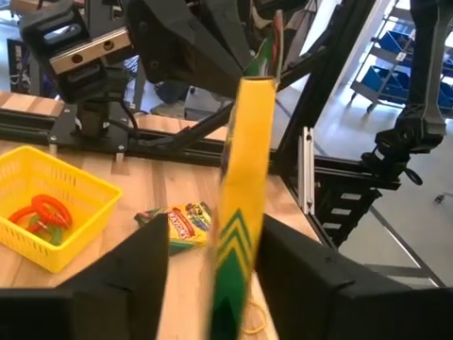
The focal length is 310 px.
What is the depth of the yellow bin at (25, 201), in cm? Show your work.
Physical size: about 11.7 cm
Edges: (2, 243), (51, 156)
Size in the image = sqrt((51 - 2)^2 + (243 - 156)^2) = 100 px
Distance from the camera = focal length * physical size / size in the image = 310 * 11.7 / 100 = 36.3 cm
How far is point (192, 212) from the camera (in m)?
0.423
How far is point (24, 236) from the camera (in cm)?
28.9
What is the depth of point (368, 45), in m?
3.847
